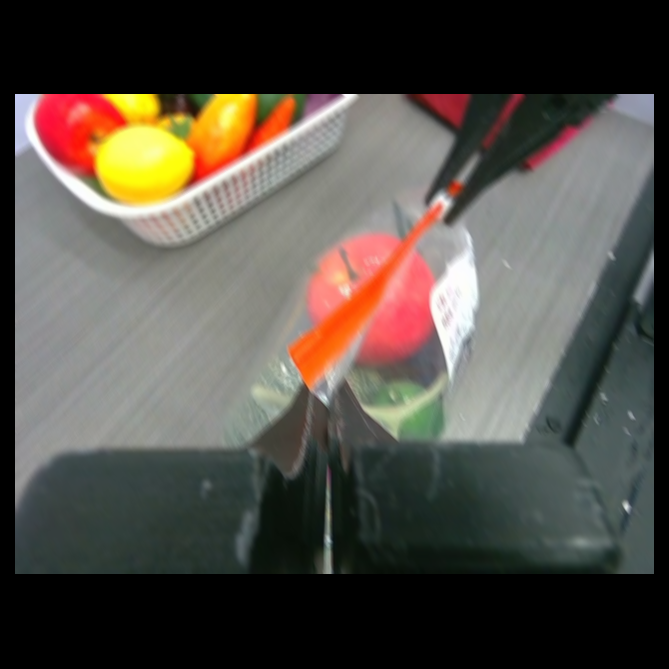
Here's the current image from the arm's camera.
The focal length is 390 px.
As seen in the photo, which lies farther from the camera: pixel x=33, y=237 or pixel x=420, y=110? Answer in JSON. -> {"estimate": "pixel x=420, y=110"}
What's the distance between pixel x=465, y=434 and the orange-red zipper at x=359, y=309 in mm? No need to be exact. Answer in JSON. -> {"estimate_mm": 270}
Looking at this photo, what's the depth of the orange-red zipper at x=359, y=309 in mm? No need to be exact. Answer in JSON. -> {"estimate_mm": 147}
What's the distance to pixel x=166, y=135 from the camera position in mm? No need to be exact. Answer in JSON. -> {"estimate_mm": 350}
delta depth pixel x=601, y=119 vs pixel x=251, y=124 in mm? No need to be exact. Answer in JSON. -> {"estimate_mm": 181}
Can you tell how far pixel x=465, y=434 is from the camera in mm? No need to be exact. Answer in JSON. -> {"estimate_mm": 369}
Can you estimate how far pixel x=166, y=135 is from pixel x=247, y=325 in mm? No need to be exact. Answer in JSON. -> {"estimate_mm": 190}
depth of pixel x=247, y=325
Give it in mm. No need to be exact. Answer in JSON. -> {"estimate_mm": 412}
